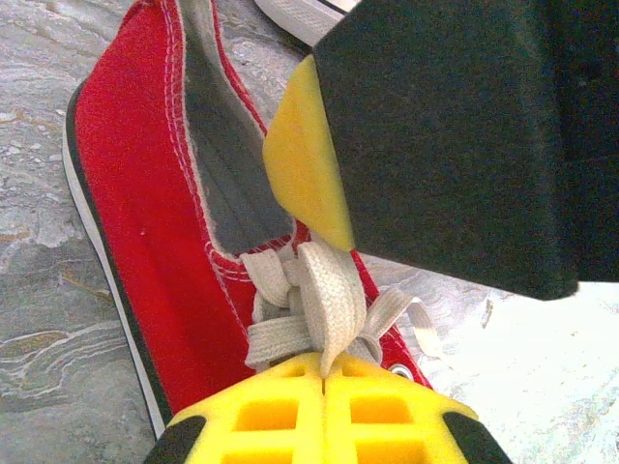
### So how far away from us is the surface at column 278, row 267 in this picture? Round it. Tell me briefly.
It's roughly 9 cm from the lens.

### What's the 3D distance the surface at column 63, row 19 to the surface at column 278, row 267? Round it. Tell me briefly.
My estimate is 17 cm.

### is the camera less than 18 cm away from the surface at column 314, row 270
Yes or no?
Yes.

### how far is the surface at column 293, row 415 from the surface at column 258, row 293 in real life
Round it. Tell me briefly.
It's about 3 cm.

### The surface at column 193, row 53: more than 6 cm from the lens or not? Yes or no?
Yes.

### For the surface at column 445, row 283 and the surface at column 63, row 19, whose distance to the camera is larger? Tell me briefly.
Farther: the surface at column 445, row 283

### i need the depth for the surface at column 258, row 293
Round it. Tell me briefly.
Roughly 9 cm from the viewpoint.

